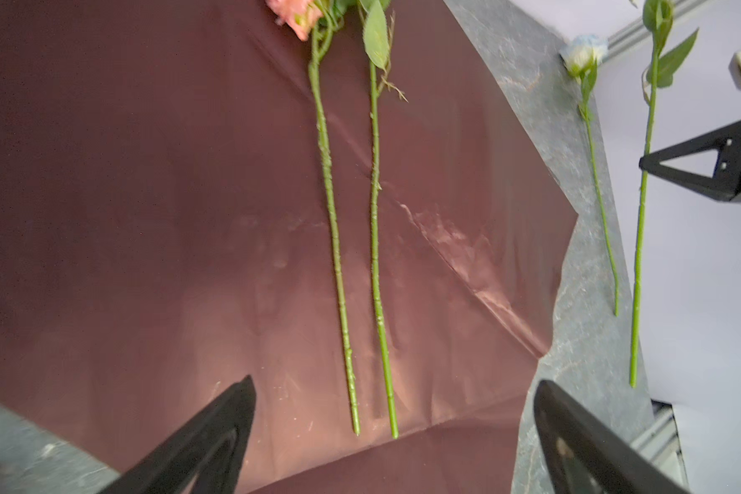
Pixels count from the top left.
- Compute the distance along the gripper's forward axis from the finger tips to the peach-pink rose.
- 228 mm
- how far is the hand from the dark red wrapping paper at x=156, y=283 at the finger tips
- 176 mm
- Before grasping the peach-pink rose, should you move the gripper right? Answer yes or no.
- No
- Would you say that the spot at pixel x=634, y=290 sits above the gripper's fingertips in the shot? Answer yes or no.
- Yes
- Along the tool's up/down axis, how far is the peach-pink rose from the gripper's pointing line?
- Up 142 mm
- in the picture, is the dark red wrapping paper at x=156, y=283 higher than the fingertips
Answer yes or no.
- Yes
